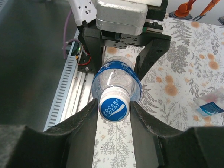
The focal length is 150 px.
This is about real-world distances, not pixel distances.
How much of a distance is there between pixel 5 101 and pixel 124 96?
48.3 centimetres

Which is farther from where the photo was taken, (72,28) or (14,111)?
(72,28)

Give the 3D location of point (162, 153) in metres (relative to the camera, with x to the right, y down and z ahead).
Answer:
(0.019, 0.026, 0.054)

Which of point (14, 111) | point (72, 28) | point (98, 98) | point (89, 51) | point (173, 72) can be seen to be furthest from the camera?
point (72, 28)

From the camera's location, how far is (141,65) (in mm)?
215

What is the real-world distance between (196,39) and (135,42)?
1.773 feet

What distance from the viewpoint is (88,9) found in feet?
1.342

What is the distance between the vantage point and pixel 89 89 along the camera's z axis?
499 millimetres

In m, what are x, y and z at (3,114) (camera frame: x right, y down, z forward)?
(-0.334, 0.094, 0.452)

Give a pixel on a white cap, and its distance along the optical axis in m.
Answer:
[115,109], 0.136 m

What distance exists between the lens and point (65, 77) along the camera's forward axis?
51.4 centimetres

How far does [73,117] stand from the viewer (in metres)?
0.097

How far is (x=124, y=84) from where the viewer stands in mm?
160

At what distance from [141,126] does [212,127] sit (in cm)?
5.2

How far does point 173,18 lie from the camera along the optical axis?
66.1 cm

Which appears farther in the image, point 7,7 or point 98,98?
point 7,7

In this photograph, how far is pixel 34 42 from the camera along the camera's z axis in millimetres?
572

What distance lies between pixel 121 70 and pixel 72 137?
0.118 metres
